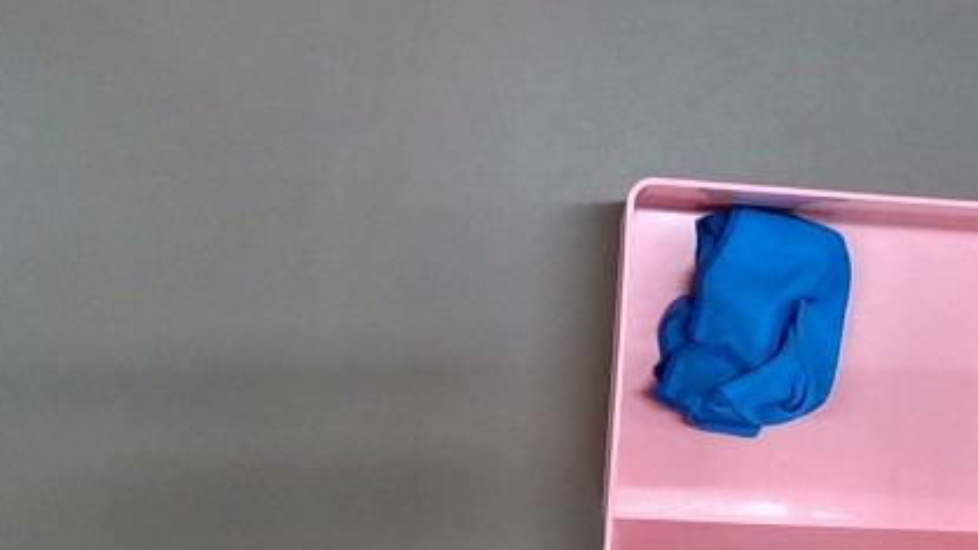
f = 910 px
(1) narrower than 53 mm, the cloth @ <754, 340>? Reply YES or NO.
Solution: NO.
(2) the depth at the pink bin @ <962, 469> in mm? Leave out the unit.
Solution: 647
